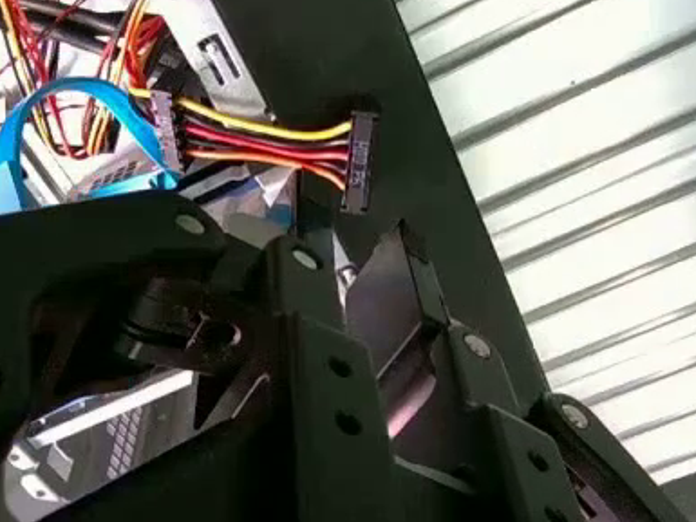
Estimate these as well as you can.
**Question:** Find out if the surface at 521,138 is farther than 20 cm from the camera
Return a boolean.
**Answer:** True

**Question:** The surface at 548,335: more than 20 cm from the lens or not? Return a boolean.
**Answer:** True

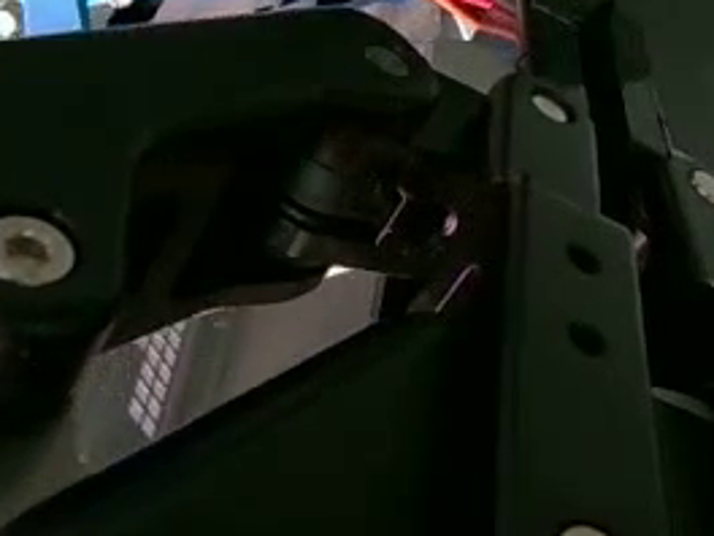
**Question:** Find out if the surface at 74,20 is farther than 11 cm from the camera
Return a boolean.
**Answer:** True

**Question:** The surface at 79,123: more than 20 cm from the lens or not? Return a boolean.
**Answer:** False

